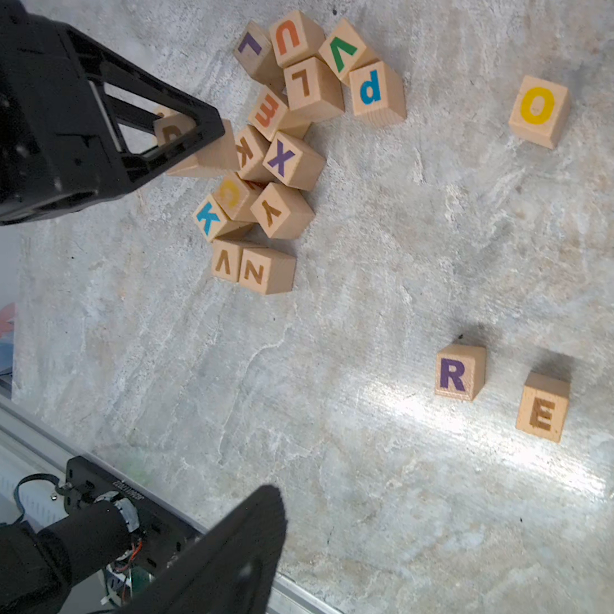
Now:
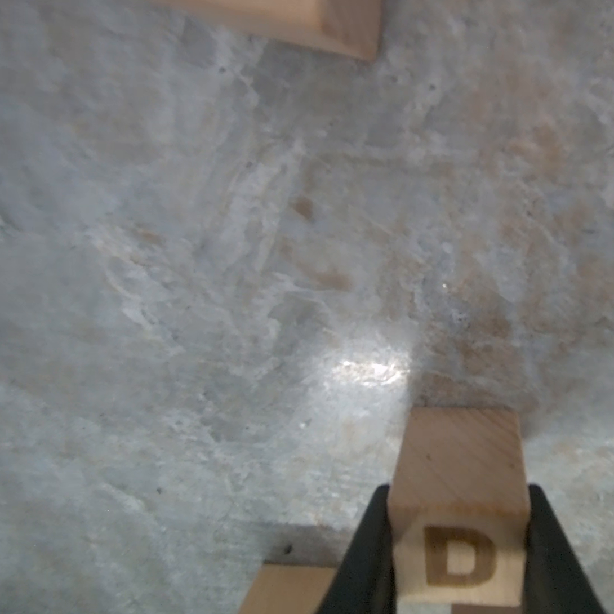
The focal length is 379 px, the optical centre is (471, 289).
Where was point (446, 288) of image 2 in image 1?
[559, 224]
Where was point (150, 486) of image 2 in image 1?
[418, 290]
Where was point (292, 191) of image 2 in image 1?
[516, 183]
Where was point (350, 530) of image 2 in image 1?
[492, 330]
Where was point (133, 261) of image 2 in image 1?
[456, 197]
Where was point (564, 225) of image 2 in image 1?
[605, 208]
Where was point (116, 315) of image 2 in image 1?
[441, 215]
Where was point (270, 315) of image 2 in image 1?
[494, 224]
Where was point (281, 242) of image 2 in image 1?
[507, 199]
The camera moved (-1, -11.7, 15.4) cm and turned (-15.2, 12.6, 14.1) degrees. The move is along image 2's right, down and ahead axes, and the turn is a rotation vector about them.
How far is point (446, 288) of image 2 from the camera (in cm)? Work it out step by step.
Same point in image 1: (559, 224)
Lens distortion: small
Without the rotation = (559, 224) rotated by (15.2, -12.6, -14.1) degrees = (446, 105)
Disparity in y = 105 - 288 = -183 px
Pixels from centre = 105 - 289 = -184 px
Depth = (focal length × move down - pixels from centre × move ahead) / disparity = (379 × (-11.7) - (-184) × 15.4) / (-183) = (-4434.3 - (-2833.6)) / (-183) = -1600.7 / (-183) = 8.7 cm
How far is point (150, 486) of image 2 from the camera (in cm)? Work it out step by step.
Same point in image 1: (418, 290)
Lens distortion: small, but non-square pixels can throw off triangulation
Depth by eye ≈ 12.2 cm
